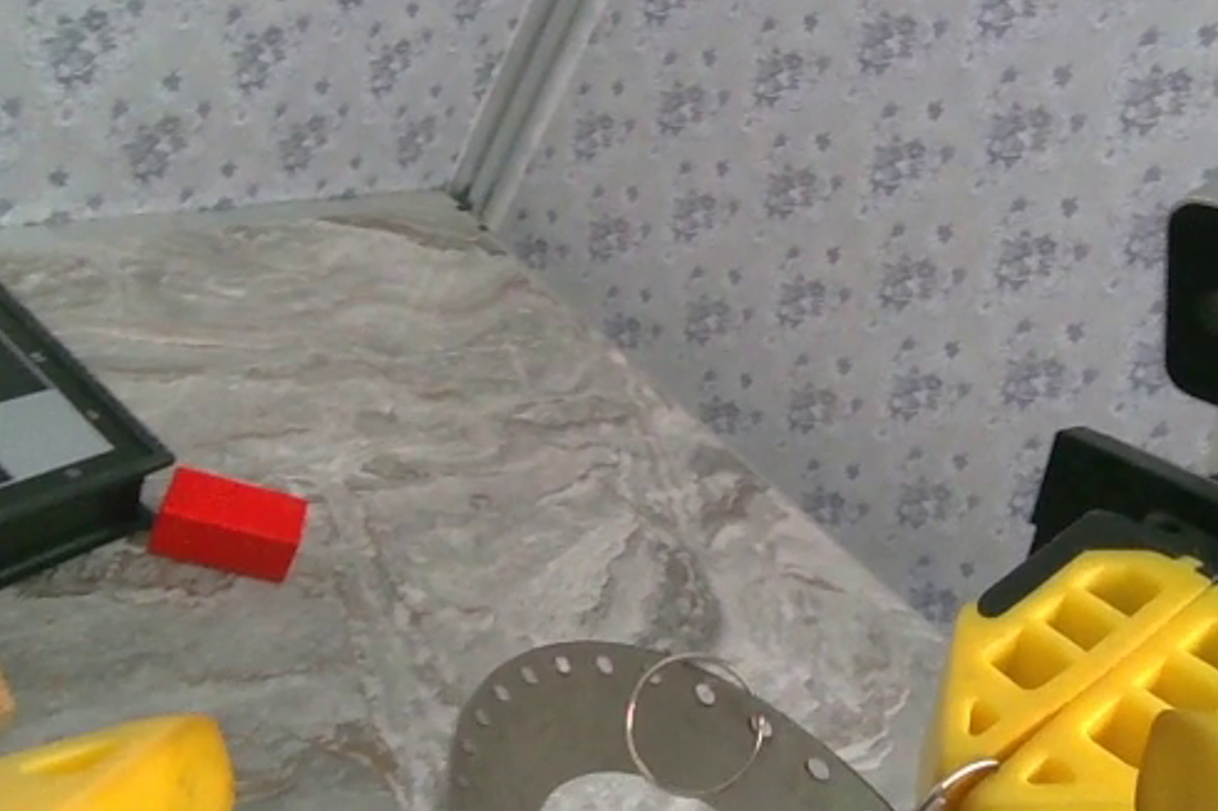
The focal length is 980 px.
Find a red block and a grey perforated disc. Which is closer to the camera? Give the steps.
Red block: at (217, 522), depth ≈ 42.4 cm
Grey perforated disc: at (790, 789), depth ≈ 15.3 cm
Compare the depths: 15.3 < 42.4
Closer: grey perforated disc
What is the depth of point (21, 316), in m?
0.44
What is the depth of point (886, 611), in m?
0.68
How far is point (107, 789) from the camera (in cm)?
7.5
